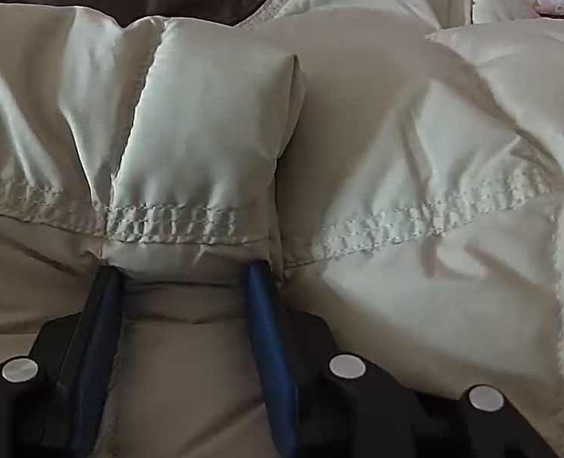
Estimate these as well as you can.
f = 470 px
Determine the distance from the point at (345, 380) to the point at (501, 242).
A) 5 millimeters
B) 49 millimeters
C) 10 millimeters
D) 22 millimeters
B
From the camera, how far is the point at (220, 213)?
A) 113 millimeters
B) 75 millimeters
A
Could you estimate how far the point at (397, 424) is from the camera?
A) 71 millimeters
B) 318 millimeters
C) 193 millimeters
D) 117 millimeters
A
Quick one: depth of the point at (438, 146)?
A) 114 millimeters
B) 55 millimeters
C) 165 millimeters
D) 79 millimeters
A
How far is the point at (525, 159) from me, looking through this camera?
A) 218 millimeters
B) 105 millimeters
B
Looking at this photo, is the point at (345, 380) or the point at (259, 195) farther from where the picture was taken?
A) the point at (345, 380)
B) the point at (259, 195)
B
Find the distance between the point at (525, 159) and the point at (397, 424).
A) 71 millimeters
B) 21 millimeters
C) 39 millimeters
A
